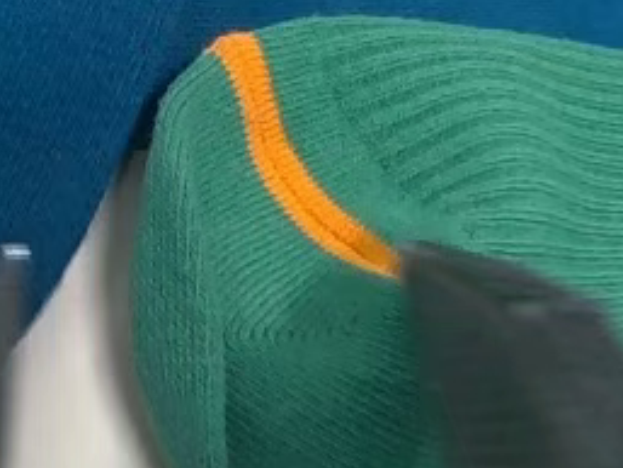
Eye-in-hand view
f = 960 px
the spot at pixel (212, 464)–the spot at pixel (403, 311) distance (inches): 1.0
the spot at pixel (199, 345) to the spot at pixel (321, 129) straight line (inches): 1.3
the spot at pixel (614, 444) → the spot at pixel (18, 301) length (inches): 2.0
